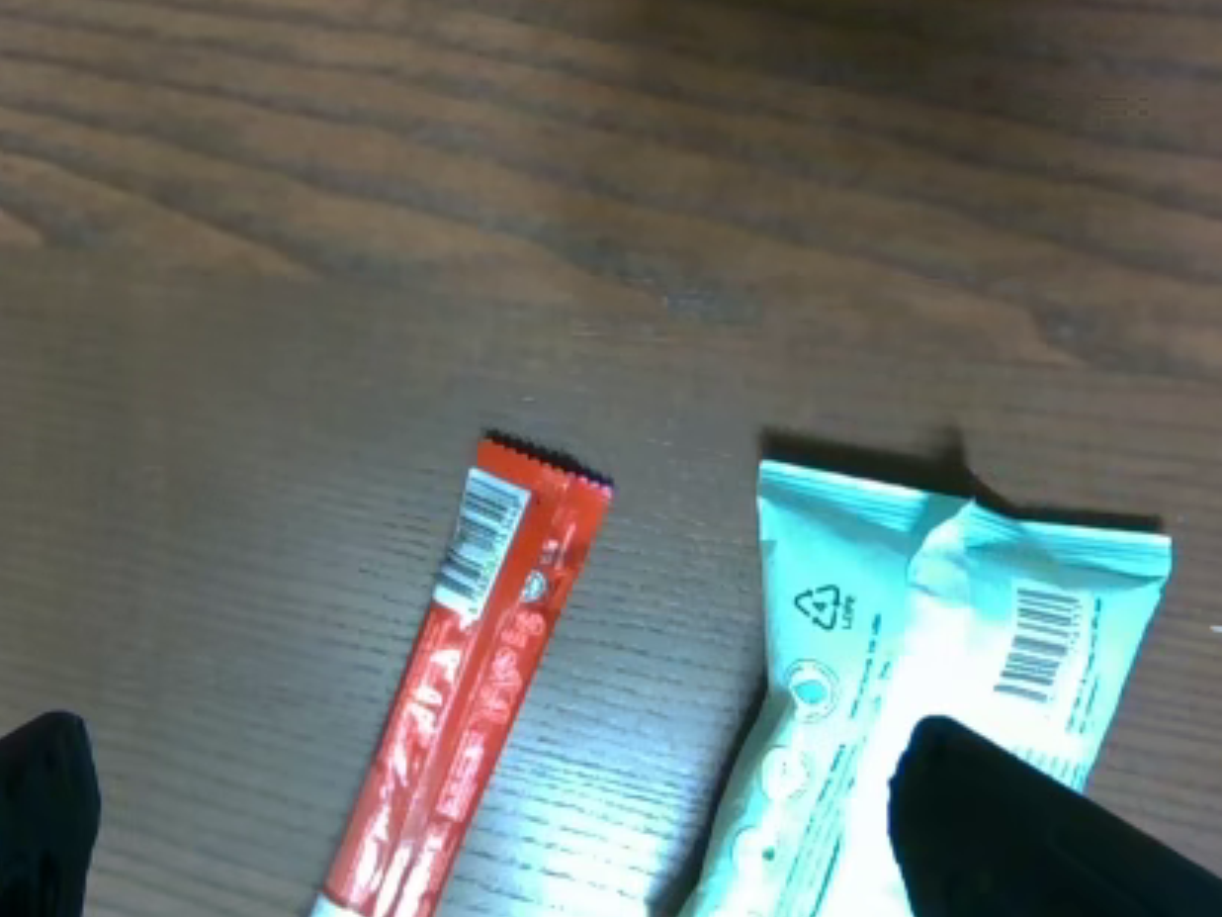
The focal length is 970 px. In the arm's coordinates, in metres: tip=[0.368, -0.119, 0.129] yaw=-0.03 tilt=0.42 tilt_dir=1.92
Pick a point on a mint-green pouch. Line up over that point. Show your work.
Mint-green pouch: pixel (962, 612)
Going straight down, the gripper lands at: (571, 536)
Error right in the image ≈ 0.081 m
Error up in the image ≈ -0.009 m
Image right, in the arm's axes = (cos(yaw), sin(yaw)) = (cos(-0.03), sin(-0.03)) = (1.000, -0.030)
Image up, in the arm's axes = (-sin(yaw), cos(yaw)) = (0.030, 1.000)
Move = error right * image right + error up * image up = 0.081 * (1.000, -0.030) + (-0.009) * (0.030, 1.000) = (0.081, -0.011) m
New position = tip + move = (0.368, -0.119) + (0.081, -0.011) = (0.449, -0.130) m
Length of the move = sqrt(0.081^2 + (-0.011)^2) = 0.082 m
Lined up to begin with (within 0.02 m)? 0.082 >= 0.02, so no
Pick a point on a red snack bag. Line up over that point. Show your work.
Red snack bag: pixel (532, 505)
Going straight down, the gripper lands at: (571, 536)
Error right in the image ≈ -0.009 m
Error up in the image ≈ 0.008 m
Image right, in the arm's axes = (cos(yaw), sin(yaw)) = (cos(-0.03), sin(-0.03)) = (1.000, -0.030)
Image up, in the arm's axes = (-sin(yaw), cos(yaw)) = (0.030, 1.000)
Move = error right * image right + error up * image up = -0.009 * (1.000, -0.030) + 0.008 * (0.030, 1.000) = (-0.009, 0.008) m
New position = tip + move = (0.368, -0.119) + (-0.009, 0.008) = (0.359, -0.111) m
Length of the move = sqrt((-0.009)^2 + 0.008^2) = 0.012 m
Lined up to begin with (within 0.02 m)? 0.012 < 0.02, so yes
